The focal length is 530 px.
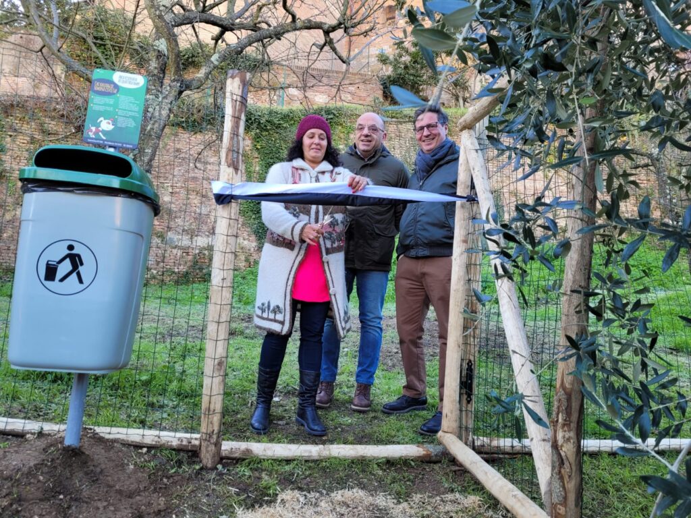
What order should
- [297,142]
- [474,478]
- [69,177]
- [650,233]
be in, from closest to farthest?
[650,233], [69,177], [474,478], [297,142]

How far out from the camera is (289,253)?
2930mm

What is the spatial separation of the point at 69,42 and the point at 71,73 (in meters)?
1.87

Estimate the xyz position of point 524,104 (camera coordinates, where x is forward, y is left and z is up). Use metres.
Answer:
(1.31, -0.44, 0.38)

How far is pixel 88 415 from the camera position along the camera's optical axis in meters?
3.17

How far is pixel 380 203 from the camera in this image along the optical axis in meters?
2.81

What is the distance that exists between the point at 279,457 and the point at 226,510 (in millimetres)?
442

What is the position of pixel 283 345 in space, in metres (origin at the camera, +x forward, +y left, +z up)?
(2.95, 0.34, -0.48)

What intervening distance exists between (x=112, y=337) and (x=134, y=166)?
73 cm

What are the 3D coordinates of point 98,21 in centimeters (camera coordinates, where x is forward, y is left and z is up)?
(645, 297, 287)

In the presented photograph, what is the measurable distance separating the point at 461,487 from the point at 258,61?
6.63 metres

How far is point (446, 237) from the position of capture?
10.6 feet

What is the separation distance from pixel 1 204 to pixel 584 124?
9516mm

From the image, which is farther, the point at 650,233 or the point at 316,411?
the point at 316,411

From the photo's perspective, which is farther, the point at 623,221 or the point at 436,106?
the point at 623,221

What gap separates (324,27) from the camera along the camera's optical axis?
20.7 feet

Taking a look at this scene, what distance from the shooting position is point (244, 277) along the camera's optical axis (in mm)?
9648

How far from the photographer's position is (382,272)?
3508 mm

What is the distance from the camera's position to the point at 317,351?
2.98 m

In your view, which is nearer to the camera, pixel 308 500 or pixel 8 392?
pixel 308 500

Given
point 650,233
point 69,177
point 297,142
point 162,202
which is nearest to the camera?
point 650,233

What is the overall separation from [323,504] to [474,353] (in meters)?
1.15

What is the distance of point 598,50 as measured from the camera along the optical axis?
1.32 meters
